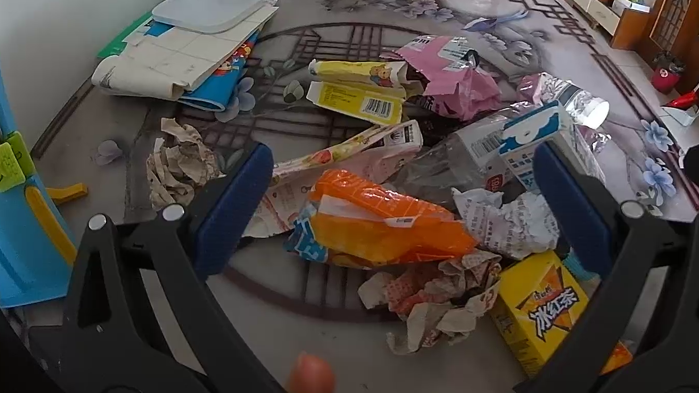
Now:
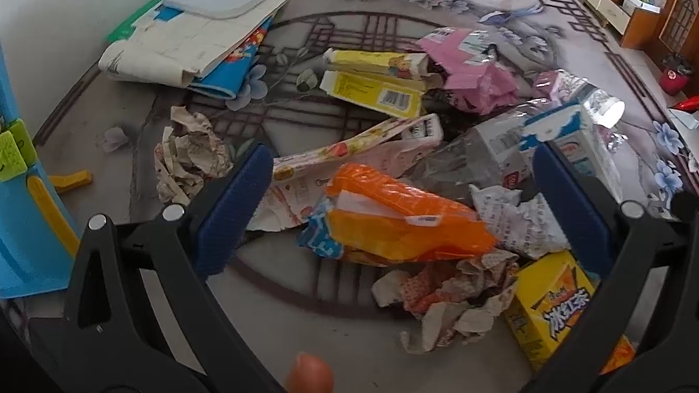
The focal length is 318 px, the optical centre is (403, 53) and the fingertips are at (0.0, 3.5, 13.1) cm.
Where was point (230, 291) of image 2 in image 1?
[224, 296]
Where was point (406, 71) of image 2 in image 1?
[386, 79]
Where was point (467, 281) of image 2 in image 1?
[449, 282]
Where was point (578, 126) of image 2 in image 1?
[556, 127]
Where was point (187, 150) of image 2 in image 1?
[177, 160]
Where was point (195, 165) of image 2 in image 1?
[186, 175]
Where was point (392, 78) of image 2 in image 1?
[374, 87]
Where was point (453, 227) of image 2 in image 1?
[428, 228]
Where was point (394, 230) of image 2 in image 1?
[374, 232]
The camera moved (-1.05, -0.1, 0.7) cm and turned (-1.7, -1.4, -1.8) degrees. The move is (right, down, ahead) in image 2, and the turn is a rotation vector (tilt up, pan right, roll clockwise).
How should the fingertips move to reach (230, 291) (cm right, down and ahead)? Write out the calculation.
In image 1: (224, 296)
Lens distortion: too large to triangulate
Depth by eye: about 15.2 cm
Right of the camera: about -12.2 cm
Down from the camera: about 16.9 cm
Offset = (right, down, depth) - fingertips = (-12.2, 16.9, 15.2) - (0.0, 3.5, 13.1) = (-12.2, 13.4, 2.1) cm
Between the fingers? no
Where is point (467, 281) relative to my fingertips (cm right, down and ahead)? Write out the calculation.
In image 1: (449, 282)
Lens distortion: too large to triangulate
Depth by eye: about 14.6 cm
Right of the camera: about 3.7 cm
Down from the camera: about 13.2 cm
Offset = (right, down, depth) - fingertips = (3.7, 13.2, 14.6) - (0.0, 3.5, 13.1) = (3.7, 9.7, 1.5) cm
Between the fingers? no
